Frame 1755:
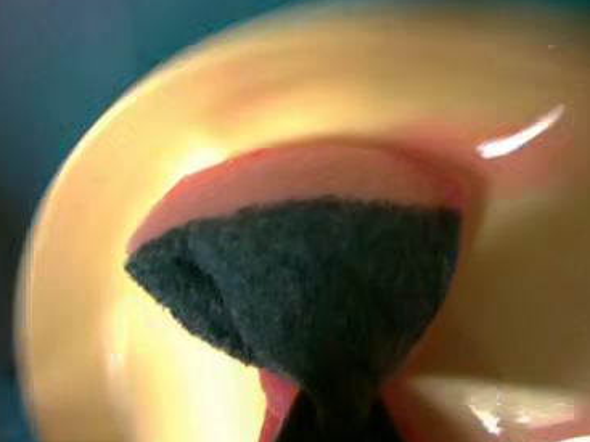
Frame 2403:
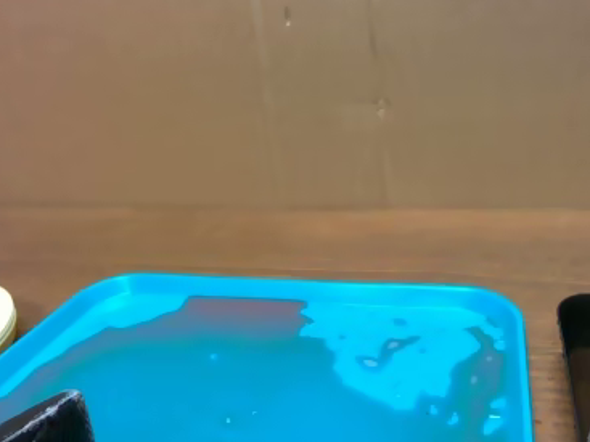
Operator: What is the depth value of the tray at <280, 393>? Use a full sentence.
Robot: Looking through the camera, the tray at <280, 393> is about 369 mm away.
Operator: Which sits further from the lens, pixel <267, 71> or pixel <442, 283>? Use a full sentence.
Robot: Comparing pixel <267, 71> and pixel <442, 283>, the more distant object is pixel <267, 71>.
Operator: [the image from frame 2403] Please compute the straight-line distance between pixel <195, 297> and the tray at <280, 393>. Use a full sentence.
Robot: Measured in 3D, the distance from pixel <195, 297> to the tray at <280, 393> is 174 mm.
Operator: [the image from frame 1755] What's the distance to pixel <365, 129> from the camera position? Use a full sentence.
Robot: Relative to the camera, pixel <365, 129> sits at a depth of 97 mm.
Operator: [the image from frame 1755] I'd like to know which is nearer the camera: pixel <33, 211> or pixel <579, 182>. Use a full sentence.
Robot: Of pixel <33, 211> and pixel <579, 182>, the camera is closer to pixel <579, 182>.
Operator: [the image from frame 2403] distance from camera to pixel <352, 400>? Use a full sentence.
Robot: The depth at pixel <352, 400> is 349 mm.
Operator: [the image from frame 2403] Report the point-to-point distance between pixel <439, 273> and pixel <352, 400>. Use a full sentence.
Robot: The estimated distance from pixel <352, 400> to pixel <439, 273> is 185 mm.
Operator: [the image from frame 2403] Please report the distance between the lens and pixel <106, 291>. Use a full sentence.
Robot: In camera coordinates, pixel <106, 291> has a depth of 538 mm.
